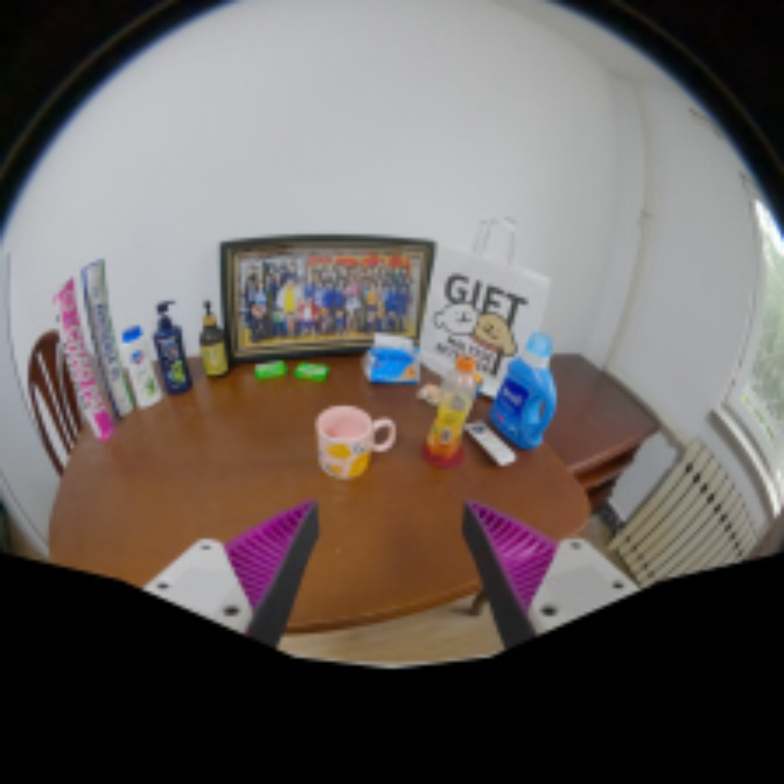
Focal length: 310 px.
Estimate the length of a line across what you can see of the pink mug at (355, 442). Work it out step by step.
Real size ≈ 12.5 cm
Edges: (355, 407), (355, 477)
Apparent size = 477 - 407 = 70 px
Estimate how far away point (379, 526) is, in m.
0.454
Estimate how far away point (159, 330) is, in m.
0.560
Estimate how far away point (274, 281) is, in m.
0.754
